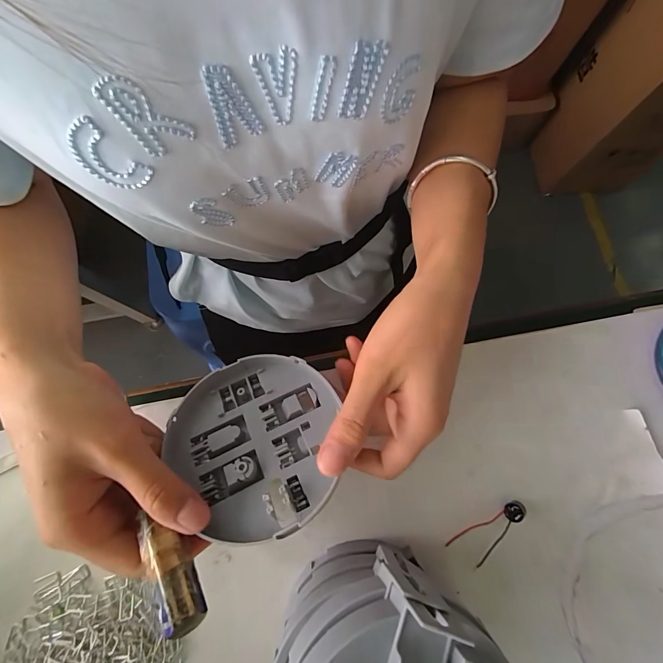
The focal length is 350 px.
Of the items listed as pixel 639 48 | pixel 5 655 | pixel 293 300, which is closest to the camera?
pixel 5 655

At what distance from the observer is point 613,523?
23.5 centimetres

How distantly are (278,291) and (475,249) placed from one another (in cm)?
21.4

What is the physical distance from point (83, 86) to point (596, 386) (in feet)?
1.116

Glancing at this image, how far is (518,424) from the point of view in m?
0.257

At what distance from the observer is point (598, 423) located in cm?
24.8

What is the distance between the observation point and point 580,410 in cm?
25.1

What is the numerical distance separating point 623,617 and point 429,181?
306 millimetres

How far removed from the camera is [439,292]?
180 mm

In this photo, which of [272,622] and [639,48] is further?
[639,48]

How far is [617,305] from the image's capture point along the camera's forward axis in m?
0.272

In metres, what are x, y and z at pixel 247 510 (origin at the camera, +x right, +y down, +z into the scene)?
(-0.046, 0.097, 0.188)

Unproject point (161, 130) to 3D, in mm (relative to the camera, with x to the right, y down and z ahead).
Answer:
(-74, -87, 151)

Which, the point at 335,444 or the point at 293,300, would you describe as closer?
the point at 335,444

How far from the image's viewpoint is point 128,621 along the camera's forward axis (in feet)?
0.712

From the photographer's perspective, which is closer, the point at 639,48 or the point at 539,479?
the point at 539,479

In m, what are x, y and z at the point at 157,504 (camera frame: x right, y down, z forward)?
(-0.084, 0.083, 0.166)

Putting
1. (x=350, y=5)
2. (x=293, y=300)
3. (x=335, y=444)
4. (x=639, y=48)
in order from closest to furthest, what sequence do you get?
1. (x=350, y=5)
2. (x=335, y=444)
3. (x=293, y=300)
4. (x=639, y=48)

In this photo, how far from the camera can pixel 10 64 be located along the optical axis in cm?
12.8

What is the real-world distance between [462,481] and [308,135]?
24.1 cm

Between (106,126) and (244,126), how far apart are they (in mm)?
57

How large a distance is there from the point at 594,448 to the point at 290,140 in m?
0.282

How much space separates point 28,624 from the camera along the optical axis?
8.53 inches
